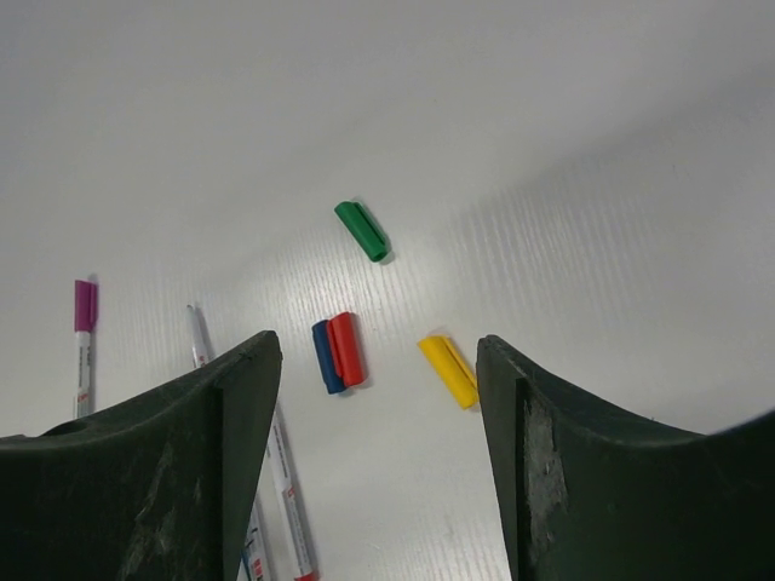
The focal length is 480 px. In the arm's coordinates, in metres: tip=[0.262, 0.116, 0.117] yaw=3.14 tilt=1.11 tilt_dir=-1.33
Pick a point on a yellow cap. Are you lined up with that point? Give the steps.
Yellow cap: pixel (437, 347)
Where the gripper would land, going straight down: (480, 352)
Gap right in the picture ~ -0.019 m
Gap up in the picture ~ 0.002 m
Picture right, in the arm's axes = (cos(yaw), sin(yaw)) = (cos(3.14), sin(3.14)) = (-1.000, 0.002)
Picture up, in the arm's axes = (-sin(yaw), cos(yaw)) = (-0.002, -1.000)
Move = gap right * picture right + gap up * picture up = -0.019 * (-1.000, 0.002) + 0.002 * (-0.002, -1.000) = (0.019, -0.002) m
Goal = tip + move = (0.262, 0.116) + (0.019, -0.002) = (0.281, 0.114) m
Distance to move = sqrt(0.019**2 + (-0.002)**2) = 0.019 m
Lined up (within 0.02 m)? 0.019 < 0.02, so yes
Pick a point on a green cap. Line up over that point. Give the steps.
Green cap: pixel (351, 212)
Where the gripper would land, going straight down: (480, 352)
Gap right in the picture ~ -0.070 m
Gap up in the picture ~ 0.082 m
Picture right, in the arm's axes = (cos(yaw), sin(yaw)) = (cos(3.14), sin(3.14)) = (-1.000, 0.002)
Picture up, in the arm's axes = (-sin(yaw), cos(yaw)) = (-0.002, -1.000)
Move = gap right * picture right + gap up * picture up = -0.070 * (-1.000, 0.002) + 0.082 * (-0.002, -1.000) = (0.070, -0.082) m
Goal = tip + move = (0.262, 0.116) + (0.070, -0.082) = (0.332, 0.034) m
Distance to move = sqrt(0.070**2 + (-0.082)**2) = 0.108 m
Lined up before the move (within 0.02 m)? 0.108 >= 0.02, so no
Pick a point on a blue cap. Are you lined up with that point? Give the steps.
Blue cap: pixel (334, 386)
Where the gripper would land, going straight down: (480, 352)
Gap right in the picture ~ -0.080 m
Gap up in the picture ~ -0.018 m
Picture right, in the arm's axes = (cos(yaw), sin(yaw)) = (cos(3.14), sin(3.14)) = (-1.000, 0.002)
Picture up, in the arm's axes = (-sin(yaw), cos(yaw)) = (-0.002, -1.000)
Move = gap right * picture right + gap up * picture up = -0.080 * (-1.000, 0.002) + (-0.018) * (-0.002, -1.000) = (0.080, 0.018) m
Goal = tip + move = (0.262, 0.116) + (0.080, 0.018) = (0.342, 0.134) m
Distance to move = sqrt(0.080**2 + 0.018**2) = 0.082 m
Lined up (within 0.02 m)? 0.082 >= 0.02, so no
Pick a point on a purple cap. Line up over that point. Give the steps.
Purple cap: pixel (85, 289)
Where the gripper would land, going straight down: (480, 352)
Gap right in the picture ~ -0.308 m
Gap up in the picture ~ 0.052 m
Picture right, in the arm's axes = (cos(yaw), sin(yaw)) = (cos(3.14), sin(3.14)) = (-1.000, 0.002)
Picture up, in the arm's axes = (-sin(yaw), cos(yaw)) = (-0.002, -1.000)
Move = gap right * picture right + gap up * picture up = -0.308 * (-1.000, 0.002) + 0.052 * (-0.002, -1.000) = (0.308, -0.053) m
Goal = tip + move = (0.262, 0.116) + (0.308, -0.053) = (0.570, 0.063) m
Distance to move = sqrt(0.308**2 + (-0.053)**2) = 0.313 m
Lined up before the move (within 0.02 m)? 0.313 >= 0.02, so no
